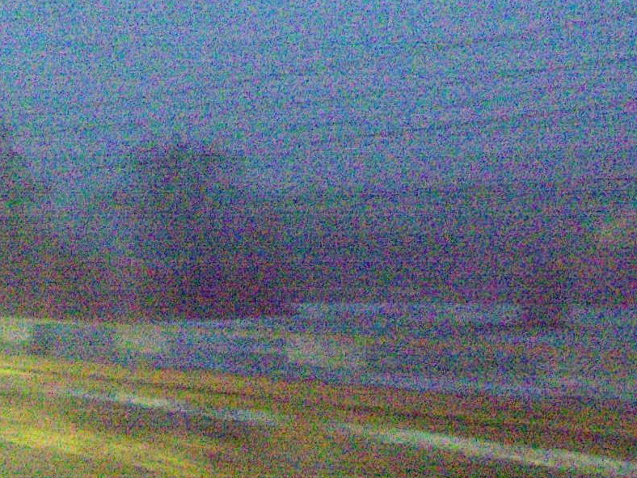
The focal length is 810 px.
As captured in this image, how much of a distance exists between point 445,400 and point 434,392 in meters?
1.58

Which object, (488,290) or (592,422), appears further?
(592,422)

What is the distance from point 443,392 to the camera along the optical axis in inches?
908

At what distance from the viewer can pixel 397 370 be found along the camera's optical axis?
3039 cm

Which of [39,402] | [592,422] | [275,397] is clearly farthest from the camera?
[39,402]

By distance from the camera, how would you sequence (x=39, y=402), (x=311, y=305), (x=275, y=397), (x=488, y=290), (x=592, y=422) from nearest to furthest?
(x=488, y=290), (x=311, y=305), (x=592, y=422), (x=275, y=397), (x=39, y=402)

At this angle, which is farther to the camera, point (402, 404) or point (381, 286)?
point (402, 404)

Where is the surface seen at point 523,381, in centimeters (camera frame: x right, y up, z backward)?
(631, -438, -2697)

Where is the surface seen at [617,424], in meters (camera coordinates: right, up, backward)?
(6.66, -4.12, -19.85)

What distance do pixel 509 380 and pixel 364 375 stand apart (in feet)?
14.7

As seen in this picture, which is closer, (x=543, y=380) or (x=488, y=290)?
(x=488, y=290)

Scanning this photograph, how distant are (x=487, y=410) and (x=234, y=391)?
7.57 m

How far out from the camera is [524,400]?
21892 millimetres

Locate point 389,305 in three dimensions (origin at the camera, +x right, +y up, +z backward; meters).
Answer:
(0.62, -0.59, -7.55)

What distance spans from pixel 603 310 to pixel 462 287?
3.66 feet

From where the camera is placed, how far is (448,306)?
7.29m

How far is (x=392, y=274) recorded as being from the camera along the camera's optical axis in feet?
25.1

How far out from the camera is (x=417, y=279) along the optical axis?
24.9 feet

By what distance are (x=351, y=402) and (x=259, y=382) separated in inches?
139

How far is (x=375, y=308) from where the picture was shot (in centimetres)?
779

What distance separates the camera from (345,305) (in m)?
7.86

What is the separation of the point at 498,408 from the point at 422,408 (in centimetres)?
188

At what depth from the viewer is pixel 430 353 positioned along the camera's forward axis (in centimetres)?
4239
